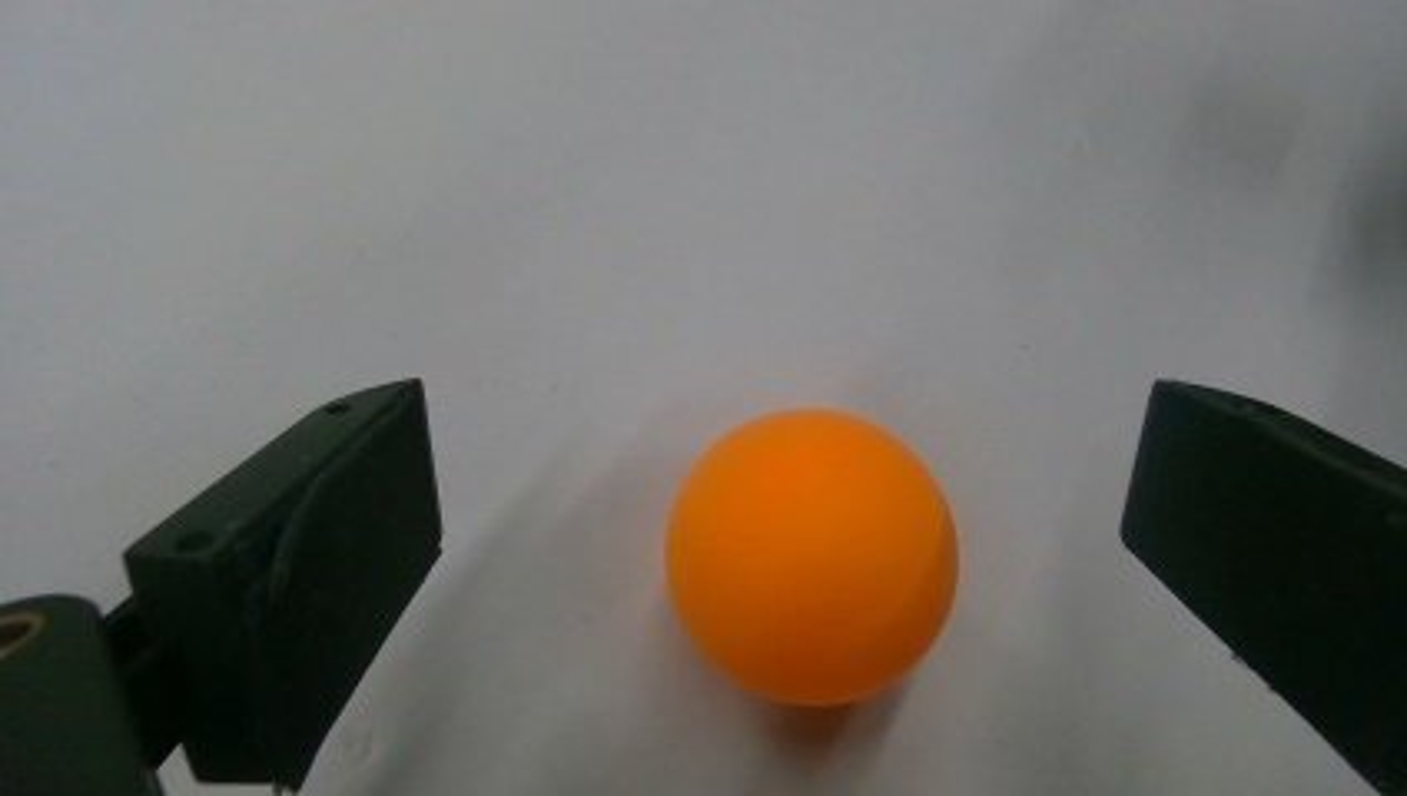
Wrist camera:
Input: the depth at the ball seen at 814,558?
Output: ~3.3 inches
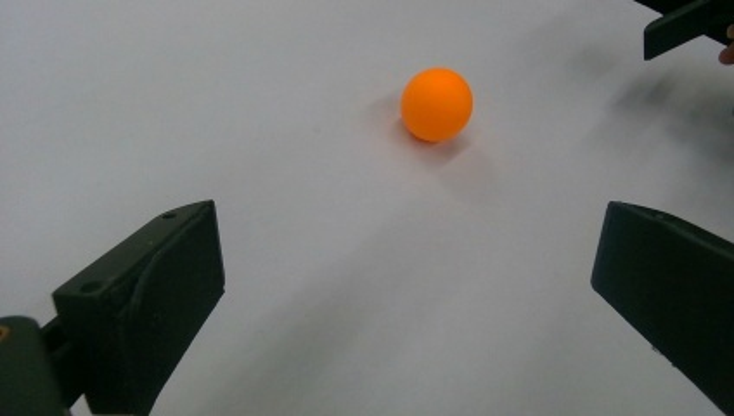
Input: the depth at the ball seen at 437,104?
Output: ~7.8 inches
